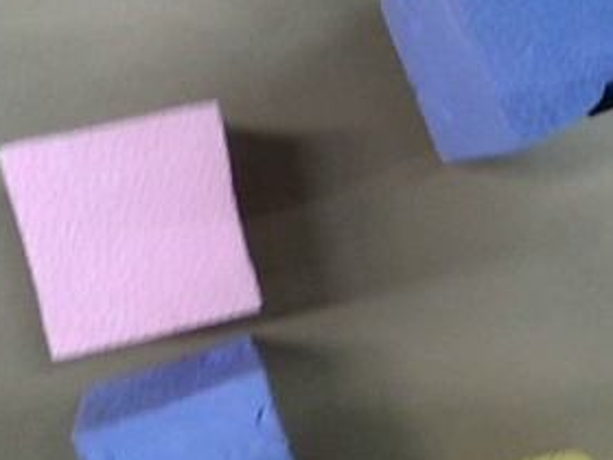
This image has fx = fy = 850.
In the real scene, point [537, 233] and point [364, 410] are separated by 94 mm, point to point.
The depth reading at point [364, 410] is 312 mm.
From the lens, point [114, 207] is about 234 mm away.
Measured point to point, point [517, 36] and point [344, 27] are 85 mm apart.
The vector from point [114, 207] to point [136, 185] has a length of 8 mm.
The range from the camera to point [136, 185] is 235 mm.
